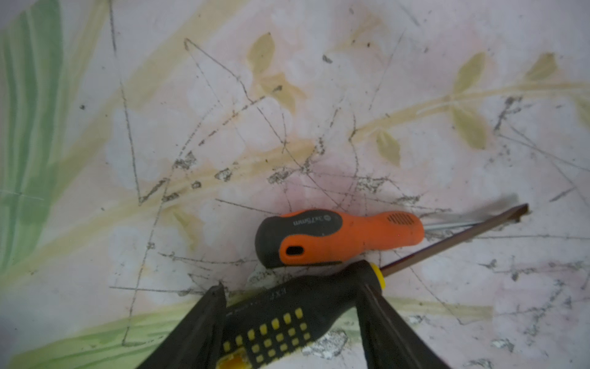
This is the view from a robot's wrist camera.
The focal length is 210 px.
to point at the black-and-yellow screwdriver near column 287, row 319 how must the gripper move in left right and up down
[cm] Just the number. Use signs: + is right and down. (-0.2, +0.5)
